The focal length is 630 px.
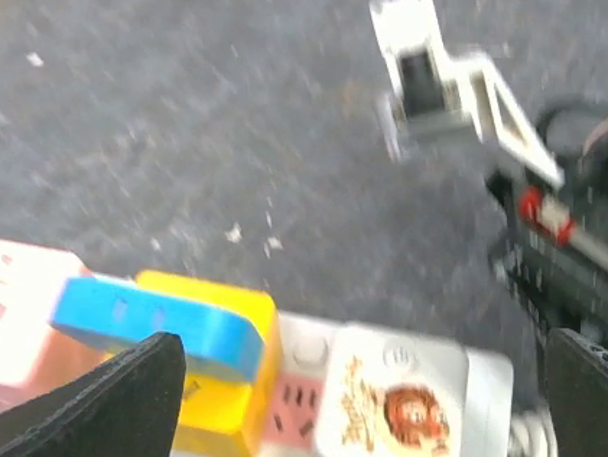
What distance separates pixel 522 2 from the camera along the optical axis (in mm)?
497

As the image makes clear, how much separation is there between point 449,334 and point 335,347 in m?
0.12

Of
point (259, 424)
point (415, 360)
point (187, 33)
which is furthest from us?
point (187, 33)

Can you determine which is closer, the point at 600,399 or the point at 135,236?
the point at 600,399

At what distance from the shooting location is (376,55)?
46.4 cm

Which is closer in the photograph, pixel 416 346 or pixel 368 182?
pixel 416 346

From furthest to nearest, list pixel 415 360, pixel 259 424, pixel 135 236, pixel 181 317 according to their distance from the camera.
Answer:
pixel 135 236 > pixel 259 424 > pixel 415 360 > pixel 181 317

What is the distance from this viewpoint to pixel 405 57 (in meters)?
0.21

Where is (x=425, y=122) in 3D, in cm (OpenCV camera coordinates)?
(4.3, -3.7, 21.7)

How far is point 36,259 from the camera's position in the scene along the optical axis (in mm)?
271

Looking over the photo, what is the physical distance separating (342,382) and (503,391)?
0.10 m

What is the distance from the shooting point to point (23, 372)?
0.25 m

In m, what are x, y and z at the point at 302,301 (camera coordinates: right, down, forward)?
(0.000, 0.042, 0.358)

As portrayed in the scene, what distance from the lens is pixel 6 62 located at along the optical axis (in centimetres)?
46.0

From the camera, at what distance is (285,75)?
0.45 metres

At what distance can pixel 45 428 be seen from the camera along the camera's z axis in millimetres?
92

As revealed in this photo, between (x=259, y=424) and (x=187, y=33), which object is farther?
(x=187, y=33)

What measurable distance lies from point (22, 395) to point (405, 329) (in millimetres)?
192

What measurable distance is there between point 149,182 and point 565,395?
32.2 centimetres

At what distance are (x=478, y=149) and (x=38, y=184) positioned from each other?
281mm

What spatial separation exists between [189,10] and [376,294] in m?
0.27

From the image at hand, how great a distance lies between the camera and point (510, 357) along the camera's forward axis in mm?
337

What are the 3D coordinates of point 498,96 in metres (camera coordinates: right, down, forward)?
(0.069, -0.046, 0.216)
